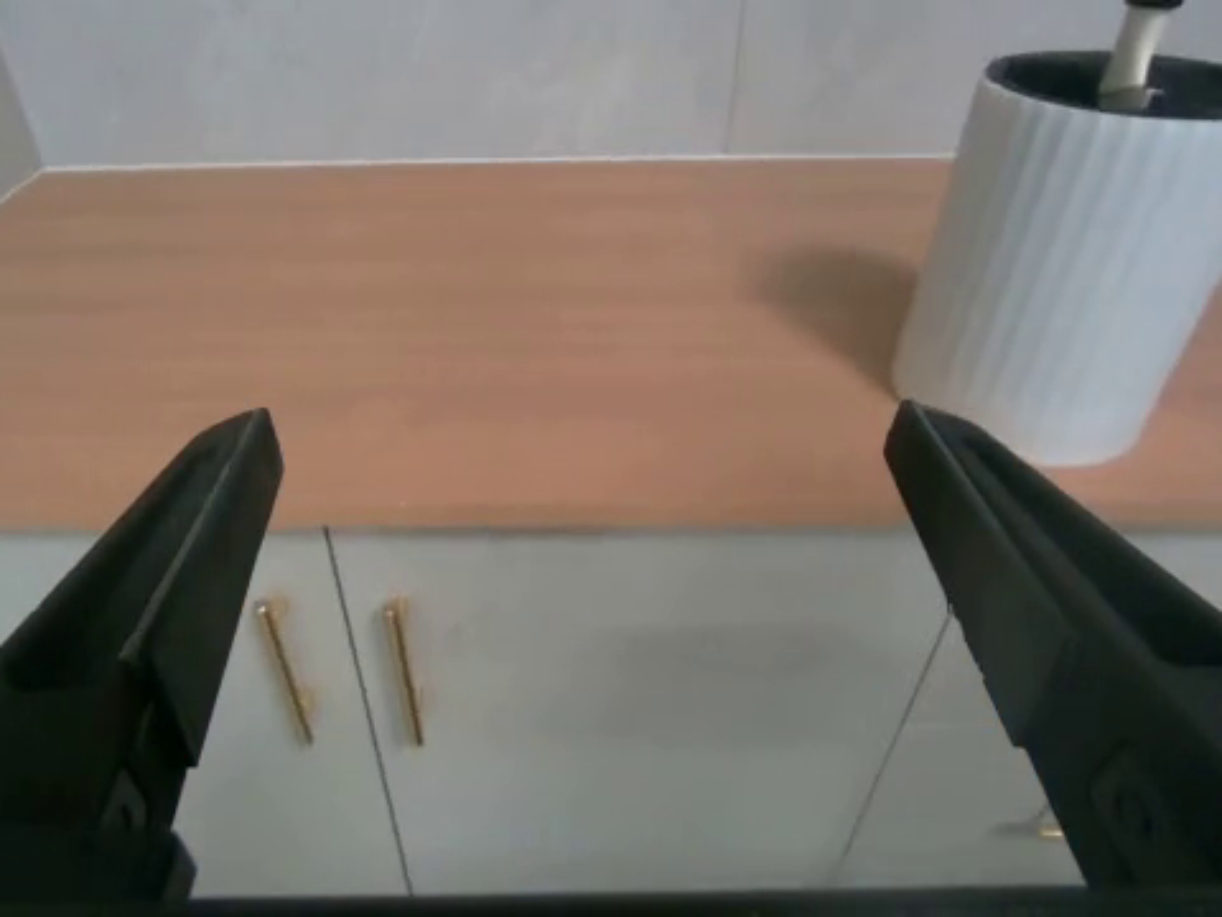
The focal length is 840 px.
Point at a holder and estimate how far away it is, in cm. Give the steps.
Pixel: (1083, 255)
Opposite edges: (957, 153), (1213, 291)
Apparent size = sqrt((1213 - 957)**2 + (291 - 153)**2) = 291 px
True size ~ 15.1 cm
Depth = focal length * true size / apparent size = 840 * 15.1 / 291 = 43.6 cm
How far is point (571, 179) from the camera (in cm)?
91.0
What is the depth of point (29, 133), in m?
0.903
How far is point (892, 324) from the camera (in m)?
0.630
